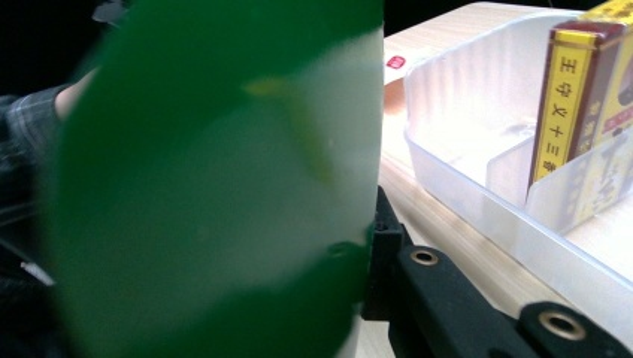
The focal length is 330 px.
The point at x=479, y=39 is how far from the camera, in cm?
Roughly 24.5 cm.

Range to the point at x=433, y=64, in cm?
Roughly 23.8 cm.

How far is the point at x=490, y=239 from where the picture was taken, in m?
Roughly 0.209 m.

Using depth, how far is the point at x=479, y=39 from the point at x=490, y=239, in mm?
Roughly 150 mm.

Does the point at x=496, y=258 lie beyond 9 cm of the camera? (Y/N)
Y.

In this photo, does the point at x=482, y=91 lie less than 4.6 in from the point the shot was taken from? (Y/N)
N.

